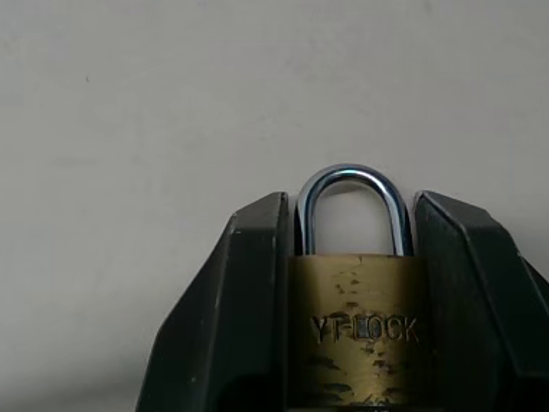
**If I'm looking through this camera, how far away is pixel x=492, y=113? Answer in a sentence.**
Pixel x=492, y=113 appears at a camera distance of 4.2 inches.

**If I'm looking through this camera, how far away is pixel x=250, y=43? Answer in a sentence.**
Pixel x=250, y=43 appears at a camera distance of 4.5 inches.

**If I'm looking through this camera, how far away is pixel x=502, y=265? Answer in a sentence.**
Pixel x=502, y=265 appears at a camera distance of 2.8 inches.

**If I'm looking through this camera, how far away is pixel x=278, y=313? Answer in a sentence.**
Pixel x=278, y=313 appears at a camera distance of 2.7 inches.

**If I'm looking through this camera, how far away is pixel x=61, y=56? Answer in a sentence.**
Pixel x=61, y=56 appears at a camera distance of 4.6 inches.

**If I'm looking through this camera, how far away is pixel x=15, y=339? Answer in a sentence.**
Pixel x=15, y=339 appears at a camera distance of 3.9 inches.

**From the camera, how far is pixel x=278, y=28? Answer in a sentence.**
The z-distance from the camera to pixel x=278, y=28 is 4.6 inches.

